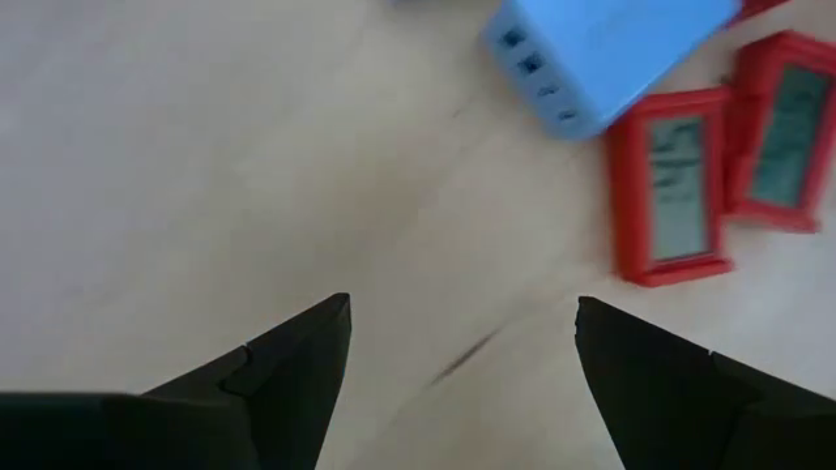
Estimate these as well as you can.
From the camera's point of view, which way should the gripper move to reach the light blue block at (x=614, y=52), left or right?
Right
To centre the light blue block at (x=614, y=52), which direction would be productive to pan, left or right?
Right
